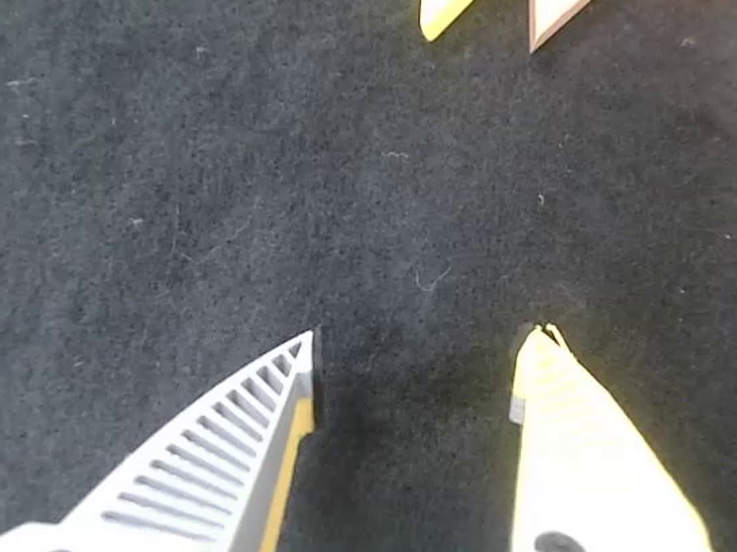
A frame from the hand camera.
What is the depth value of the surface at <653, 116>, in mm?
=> The camera is 143 millimetres from the surface at <653, 116>.
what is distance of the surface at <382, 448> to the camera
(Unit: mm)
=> 135 millimetres.
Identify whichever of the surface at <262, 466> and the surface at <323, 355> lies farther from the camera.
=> I'd go with the surface at <323, 355>.
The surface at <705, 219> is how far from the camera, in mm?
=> It's 141 millimetres away.
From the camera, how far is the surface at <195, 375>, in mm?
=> 134 millimetres or so.
